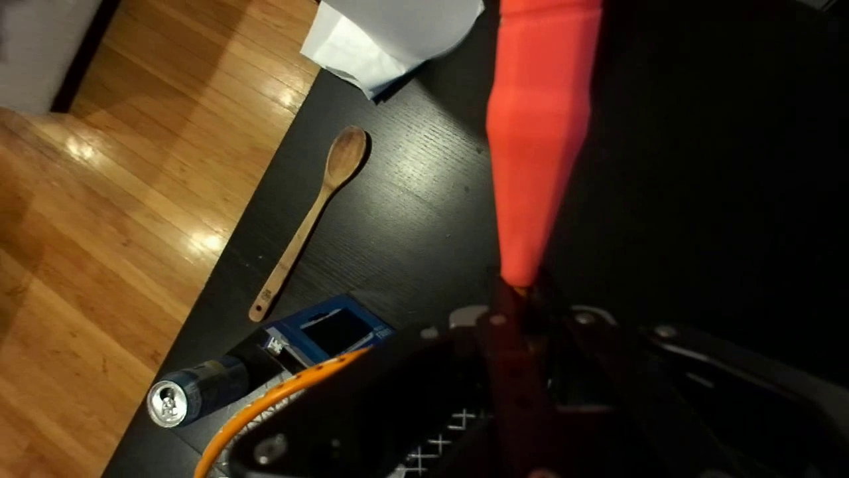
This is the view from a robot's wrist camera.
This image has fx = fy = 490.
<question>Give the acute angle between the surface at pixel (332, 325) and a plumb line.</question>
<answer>about 10°</answer>
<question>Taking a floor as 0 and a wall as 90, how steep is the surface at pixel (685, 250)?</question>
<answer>about 0°</answer>
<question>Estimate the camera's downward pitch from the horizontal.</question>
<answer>about 77°</answer>
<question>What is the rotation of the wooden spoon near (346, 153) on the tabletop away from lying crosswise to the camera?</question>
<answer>about 61°</answer>
